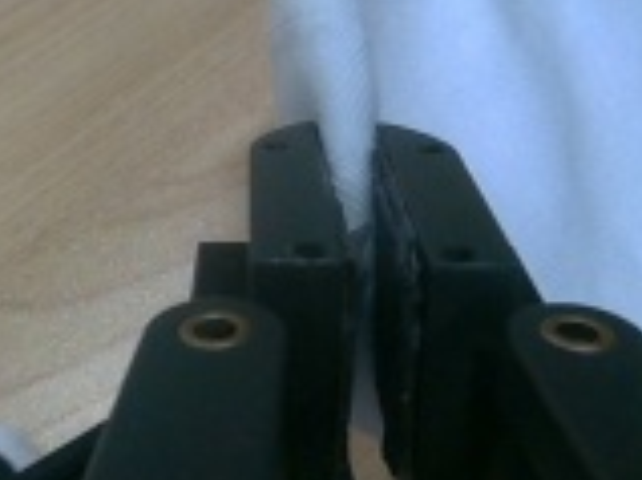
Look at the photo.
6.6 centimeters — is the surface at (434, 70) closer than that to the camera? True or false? false
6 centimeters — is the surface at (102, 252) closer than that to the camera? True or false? false
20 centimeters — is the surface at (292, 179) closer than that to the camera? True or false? true
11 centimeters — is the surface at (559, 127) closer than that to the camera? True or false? false
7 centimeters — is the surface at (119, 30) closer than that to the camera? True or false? false
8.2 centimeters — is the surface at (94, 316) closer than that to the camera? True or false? false
